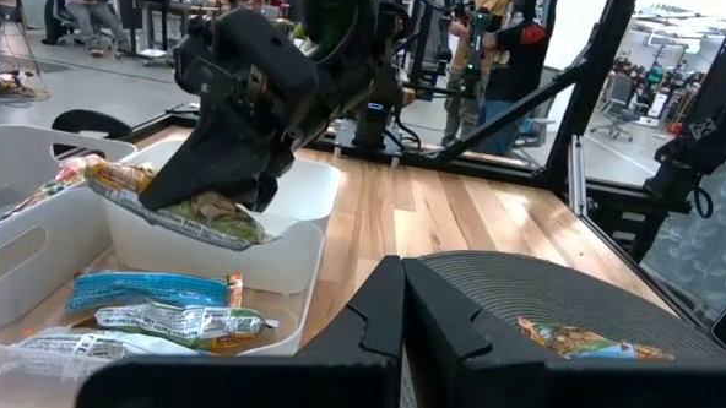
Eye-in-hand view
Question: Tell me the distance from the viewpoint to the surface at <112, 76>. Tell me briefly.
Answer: The depth is 142.8 inches.

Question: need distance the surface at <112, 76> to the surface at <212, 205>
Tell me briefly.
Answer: About 164.3 inches.

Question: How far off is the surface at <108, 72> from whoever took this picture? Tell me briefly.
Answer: Estimated at 146.2 inches.

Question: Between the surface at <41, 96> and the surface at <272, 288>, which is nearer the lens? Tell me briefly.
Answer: That's the surface at <272, 288>.

